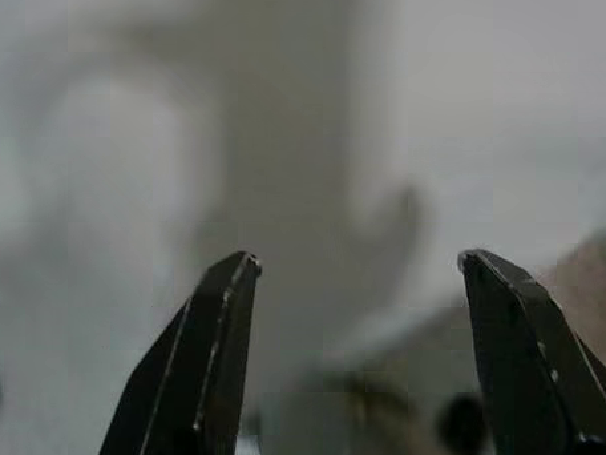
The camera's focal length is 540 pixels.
Prompt: What distance separates the spot at (586, 417) from the camera in millimetres? No need to be exact.
Response: 69 mm

Prompt: From the camera, how far is the spot at (585, 406) in millimetres? No need to be exact.
Response: 71 mm

Prompt: Any idea how far the spot at (552, 438) is from the spot at (230, 422) in millimetres? No need to be exact.
Response: 47 mm

Prompt: Judging from the image, how far is the spot at (545, 419) from the spot at (585, 406) in millimetres? No need to be exact.
Response: 6 mm

Prompt: From the camera, how far is the spot at (180, 417) in millimetres? No need to be exact.
Response: 72 mm

Prompt: Depth of the spot at (552, 438) from the viewer in millimetres? No need to be exact.
Response: 73 mm

